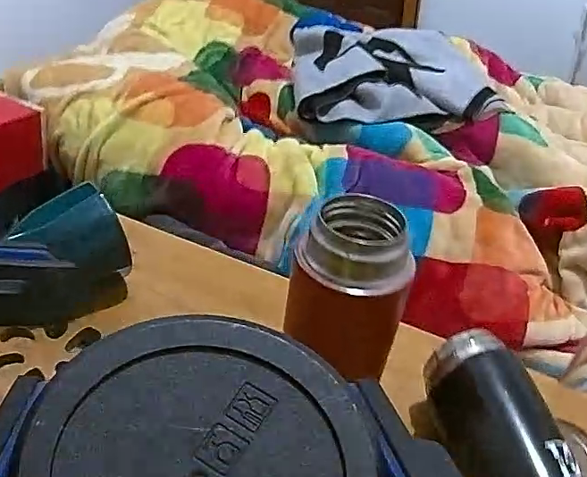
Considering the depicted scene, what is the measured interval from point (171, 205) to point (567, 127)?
0.766 metres

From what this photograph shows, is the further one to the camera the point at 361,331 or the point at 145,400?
the point at 361,331

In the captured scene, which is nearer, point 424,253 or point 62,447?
point 62,447

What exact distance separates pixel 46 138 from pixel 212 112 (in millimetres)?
226

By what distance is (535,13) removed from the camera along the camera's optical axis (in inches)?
74.42

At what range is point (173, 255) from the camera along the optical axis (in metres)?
0.431

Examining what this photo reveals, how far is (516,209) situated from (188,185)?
0.405 metres

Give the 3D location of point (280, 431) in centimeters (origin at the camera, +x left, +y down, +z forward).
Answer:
(0.1, 3.3, 9.2)

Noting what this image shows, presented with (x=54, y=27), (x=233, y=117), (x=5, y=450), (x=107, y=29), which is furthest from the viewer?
(x=54, y=27)

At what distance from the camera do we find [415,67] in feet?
2.767

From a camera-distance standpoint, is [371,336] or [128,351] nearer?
[128,351]

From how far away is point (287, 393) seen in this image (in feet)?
0.316

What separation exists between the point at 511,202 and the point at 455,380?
39.2 cm

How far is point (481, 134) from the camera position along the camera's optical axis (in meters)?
0.778

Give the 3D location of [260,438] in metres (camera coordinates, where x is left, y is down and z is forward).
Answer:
(0.005, 0.034, 0.090)

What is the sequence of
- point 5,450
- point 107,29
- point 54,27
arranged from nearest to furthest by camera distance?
point 5,450
point 107,29
point 54,27

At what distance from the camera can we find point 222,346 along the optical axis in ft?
0.330

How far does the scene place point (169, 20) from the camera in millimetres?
1042

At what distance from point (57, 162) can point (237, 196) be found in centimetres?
26.6

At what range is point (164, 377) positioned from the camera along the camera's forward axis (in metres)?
0.095

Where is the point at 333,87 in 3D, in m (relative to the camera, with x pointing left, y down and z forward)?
(-0.065, -0.225, 0.807)

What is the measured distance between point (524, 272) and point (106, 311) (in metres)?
0.436

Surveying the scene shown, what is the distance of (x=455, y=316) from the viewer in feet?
1.807
